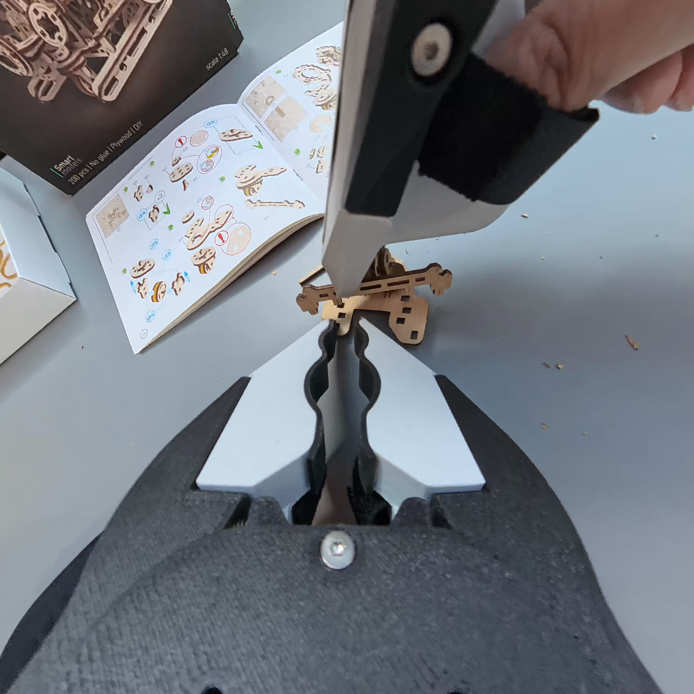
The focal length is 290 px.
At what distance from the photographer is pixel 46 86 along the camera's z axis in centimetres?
19.7

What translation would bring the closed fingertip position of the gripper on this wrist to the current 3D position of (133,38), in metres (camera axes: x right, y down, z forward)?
(-0.151, -0.204, 0.053)

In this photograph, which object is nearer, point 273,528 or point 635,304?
point 273,528

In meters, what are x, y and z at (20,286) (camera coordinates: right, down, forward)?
(-0.205, -0.038, 0.183)

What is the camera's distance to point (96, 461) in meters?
0.172

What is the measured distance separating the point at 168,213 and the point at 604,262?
263 mm

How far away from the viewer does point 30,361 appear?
206 mm

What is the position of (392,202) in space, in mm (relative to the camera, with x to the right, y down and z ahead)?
(12, -38, 76)

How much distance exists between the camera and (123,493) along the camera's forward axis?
0.162 metres

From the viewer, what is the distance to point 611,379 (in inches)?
4.97

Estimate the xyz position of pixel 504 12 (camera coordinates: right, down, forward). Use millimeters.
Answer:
(31, -65, 57)

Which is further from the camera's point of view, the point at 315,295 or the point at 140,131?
the point at 140,131

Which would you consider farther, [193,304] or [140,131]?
[140,131]

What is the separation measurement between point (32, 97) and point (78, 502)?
267 millimetres

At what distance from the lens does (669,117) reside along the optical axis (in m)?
0.151

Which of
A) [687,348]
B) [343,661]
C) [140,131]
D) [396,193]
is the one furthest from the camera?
[140,131]

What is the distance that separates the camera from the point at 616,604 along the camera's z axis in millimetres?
107

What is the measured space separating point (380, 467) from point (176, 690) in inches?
1.87

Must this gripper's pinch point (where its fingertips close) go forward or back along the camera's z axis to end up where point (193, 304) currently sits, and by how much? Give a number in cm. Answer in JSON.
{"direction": "forward", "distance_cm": 2.9}

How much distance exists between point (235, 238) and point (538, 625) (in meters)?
0.201

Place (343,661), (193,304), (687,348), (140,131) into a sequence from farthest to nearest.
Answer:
(140,131) → (193,304) → (687,348) → (343,661)

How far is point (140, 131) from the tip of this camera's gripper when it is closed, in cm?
25.9

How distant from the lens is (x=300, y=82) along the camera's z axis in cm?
21.3

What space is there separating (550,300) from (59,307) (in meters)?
0.311

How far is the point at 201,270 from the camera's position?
0.605 ft

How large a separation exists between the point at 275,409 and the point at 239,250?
13.0 cm

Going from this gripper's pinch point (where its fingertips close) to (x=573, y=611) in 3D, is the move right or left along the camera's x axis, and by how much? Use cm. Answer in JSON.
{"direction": "right", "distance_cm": 3.6}
